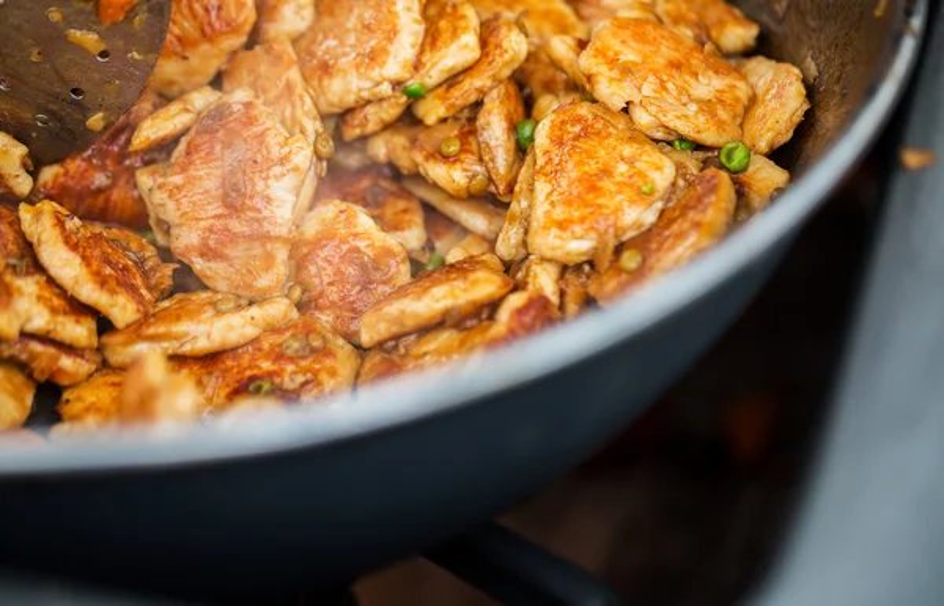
(1) Find the real distance, not the image one, between the chicken piece near column 235, row 197 and point column 205, row 337. Use centimeters. Return JSON.
Solution: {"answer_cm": 4.6}
(2) Estimate the camera's range to the chicken piece near column 235, row 197. Use centimeters. Return JSON.
Solution: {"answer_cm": 39.3}
(3) From where this photo was taken, how far away is point column 260, row 136, in centimeters? Return JSON.
Solution: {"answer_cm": 39.5}
(4) Is it more than 80 centimetres from the camera to point column 205, row 337? Return JSON.
Solution: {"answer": false}
(5) Tell me the distance between point column 178, row 103 and point column 29, row 310. Use centimeters. Return JSON.
Solution: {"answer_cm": 8.0}
(6) distance camera point column 178, row 103
Use centimeters. Return JSON.
Solution: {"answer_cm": 40.6}
(7) quick q: point column 29, row 310 under 66 centimetres from the cam? Return JSON.
Solution: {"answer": true}
